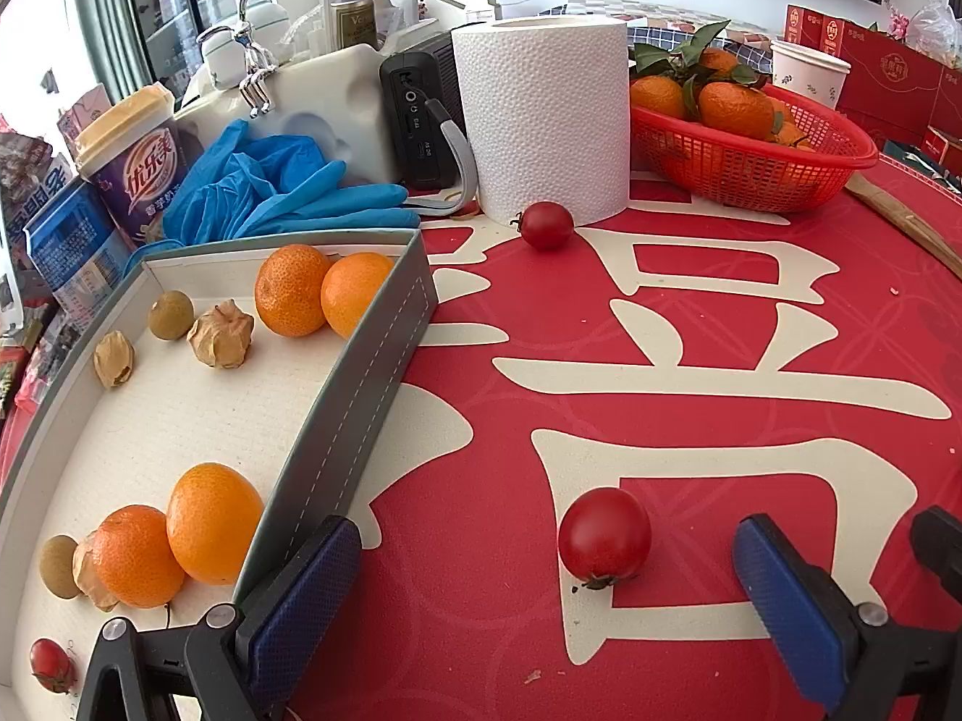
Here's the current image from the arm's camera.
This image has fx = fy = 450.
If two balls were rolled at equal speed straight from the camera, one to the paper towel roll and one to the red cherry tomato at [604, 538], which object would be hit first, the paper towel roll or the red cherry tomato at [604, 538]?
The red cherry tomato

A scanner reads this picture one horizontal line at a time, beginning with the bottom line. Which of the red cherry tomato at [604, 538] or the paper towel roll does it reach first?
The red cherry tomato

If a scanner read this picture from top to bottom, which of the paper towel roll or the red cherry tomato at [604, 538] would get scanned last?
The red cherry tomato

